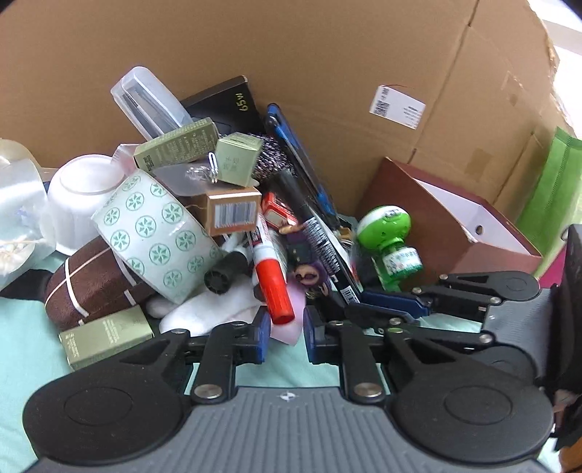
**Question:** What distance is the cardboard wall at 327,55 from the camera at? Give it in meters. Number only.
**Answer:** 0.232

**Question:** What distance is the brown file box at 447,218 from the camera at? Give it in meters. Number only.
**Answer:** 0.235

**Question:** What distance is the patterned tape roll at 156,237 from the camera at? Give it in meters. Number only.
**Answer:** 0.134

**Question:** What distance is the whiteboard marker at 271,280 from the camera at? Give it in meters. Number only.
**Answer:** 0.152

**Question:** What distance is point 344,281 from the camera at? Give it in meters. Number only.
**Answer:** 0.212

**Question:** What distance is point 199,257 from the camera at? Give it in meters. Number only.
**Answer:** 0.155

